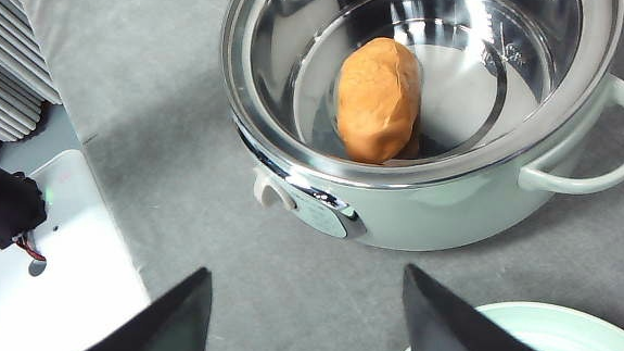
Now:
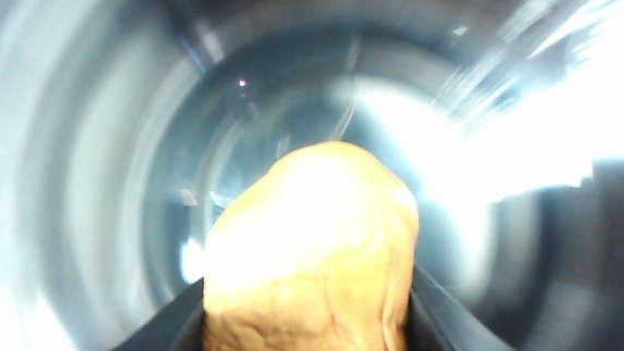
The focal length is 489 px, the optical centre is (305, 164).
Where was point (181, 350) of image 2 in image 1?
on the gripper
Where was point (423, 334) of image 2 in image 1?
on the gripper
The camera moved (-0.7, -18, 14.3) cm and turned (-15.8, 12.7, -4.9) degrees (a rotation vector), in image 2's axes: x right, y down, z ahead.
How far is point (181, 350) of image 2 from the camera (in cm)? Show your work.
In image 1: it moves with the camera, so can't triangulate
Depth ≈ 8.6 cm
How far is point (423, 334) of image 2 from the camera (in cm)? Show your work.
In image 1: it moves with the camera, so can't triangulate
Depth ≈ 9.3 cm
